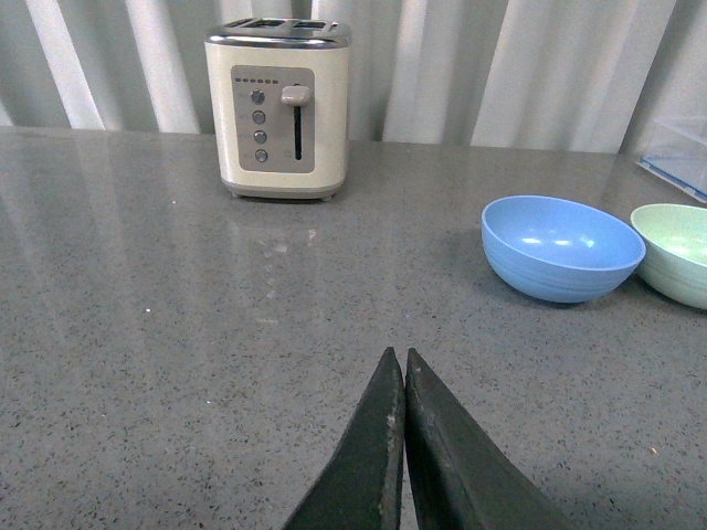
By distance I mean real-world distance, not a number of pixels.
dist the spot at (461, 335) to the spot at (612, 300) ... 155 millimeters.
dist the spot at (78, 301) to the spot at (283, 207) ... 241 millimeters.
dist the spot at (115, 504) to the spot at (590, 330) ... 345 millimeters.
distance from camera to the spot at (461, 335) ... 341 millimeters.
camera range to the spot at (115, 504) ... 221 millimeters.
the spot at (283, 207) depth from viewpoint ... 523 millimeters.
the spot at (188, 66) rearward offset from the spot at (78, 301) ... 352 millimeters.
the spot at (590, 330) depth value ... 352 millimeters.
